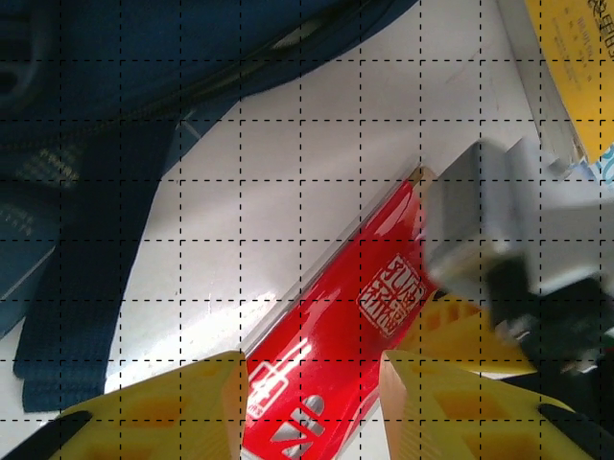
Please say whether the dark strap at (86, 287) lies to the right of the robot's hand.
Nope.

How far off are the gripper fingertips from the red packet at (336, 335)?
Roughly 9.3 cm.

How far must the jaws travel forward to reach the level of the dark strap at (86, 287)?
Roughly 3.6 cm.

